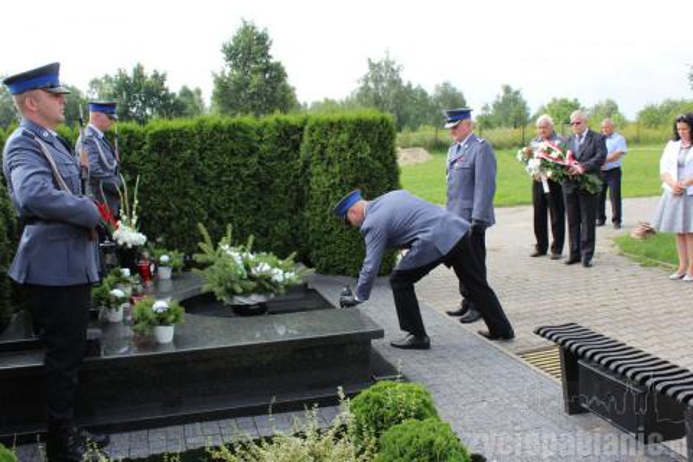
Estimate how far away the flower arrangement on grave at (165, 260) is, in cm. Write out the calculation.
Edges: (151, 255), (185, 261)
Actual size ≈ 38.8 cm
Apparent size = √((185 - 151)² + (261 - 255)²) = 35 px
Focal length ≈ 650 px
Distance = focal length · actual size / apparent size = 650 · 38.8 / 35 = 720.6 cm
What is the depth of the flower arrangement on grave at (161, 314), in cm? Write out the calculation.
Edges: (131, 314), (184, 314)
Actual size ≈ 38.2 cm
Apparent size = 184 - 131 = 53 px
Distance = focal length · actual size / apparent size = 650 · 38.2 / 53 = 468.5 cm
